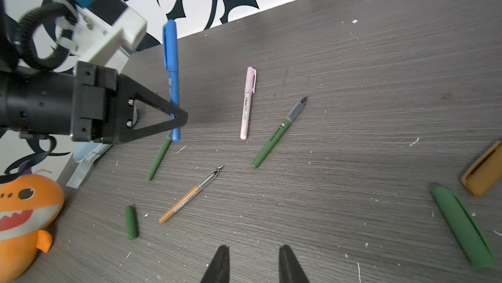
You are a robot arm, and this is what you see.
Query: Compute the distance along the gripper's forward axis from the finger tips to the green cap. Use cm. Say it as you would aloud.
Result: Five centimetres.
Query: Would the pale pink capped pen at (248, 102) remain out ahead of the end effector after it moves 10 centimetres forward?
Result: Yes.
Query: How far forward is the blue plastic pen at (171, 62), measured from the fingertips along where the gripper points, in cm? Say it as you would aloud.
Result: Nineteen centimetres.
Query: left or right to line up w/ the pale pink capped pen at (248, 102)?
Result: Left.
Query: I need the distance from the fingertips to the uncapped green pen at (275, 133). Use cm. Say it as you would aloud.
Result: Twenty centimetres.
